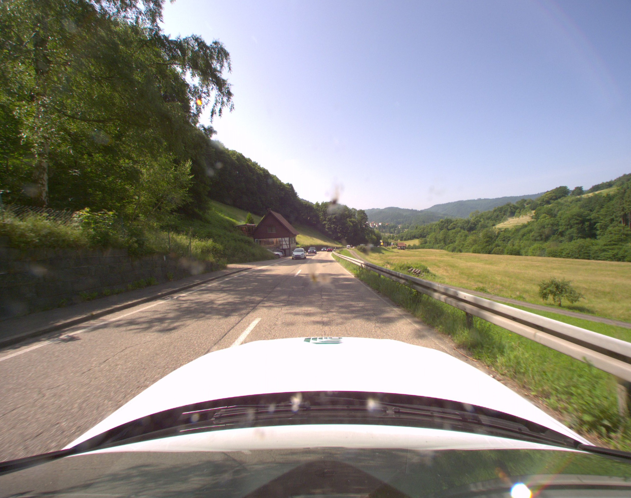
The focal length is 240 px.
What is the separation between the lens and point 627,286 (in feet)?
140

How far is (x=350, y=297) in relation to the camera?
7.37 meters

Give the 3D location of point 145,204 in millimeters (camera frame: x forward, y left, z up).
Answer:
(15609, 11534, 2802)

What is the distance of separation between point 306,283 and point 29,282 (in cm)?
795

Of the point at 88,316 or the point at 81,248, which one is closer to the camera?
the point at 88,316

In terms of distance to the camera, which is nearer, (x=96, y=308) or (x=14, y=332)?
(x=14, y=332)

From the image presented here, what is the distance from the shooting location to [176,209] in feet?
56.9

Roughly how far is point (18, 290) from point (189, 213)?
29709mm

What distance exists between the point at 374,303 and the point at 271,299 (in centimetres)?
301

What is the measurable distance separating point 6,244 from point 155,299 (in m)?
3.26

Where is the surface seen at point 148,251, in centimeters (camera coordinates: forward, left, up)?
(954, 694, -14)

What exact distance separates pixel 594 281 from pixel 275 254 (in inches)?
2508

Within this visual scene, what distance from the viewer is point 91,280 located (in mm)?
7045

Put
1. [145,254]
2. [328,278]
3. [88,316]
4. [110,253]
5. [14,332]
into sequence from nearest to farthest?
[14,332], [88,316], [110,253], [145,254], [328,278]

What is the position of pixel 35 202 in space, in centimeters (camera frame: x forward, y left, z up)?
(1049, 1264, 196)

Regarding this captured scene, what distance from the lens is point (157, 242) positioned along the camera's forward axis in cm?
1042

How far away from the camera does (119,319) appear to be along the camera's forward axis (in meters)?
5.40

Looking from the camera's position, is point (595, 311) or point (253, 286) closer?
point (253, 286)

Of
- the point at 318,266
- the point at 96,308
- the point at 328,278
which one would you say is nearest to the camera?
the point at 96,308

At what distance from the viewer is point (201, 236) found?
927 inches

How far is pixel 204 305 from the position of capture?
21.7ft

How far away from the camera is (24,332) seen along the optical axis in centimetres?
436

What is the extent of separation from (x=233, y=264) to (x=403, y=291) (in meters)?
17.7
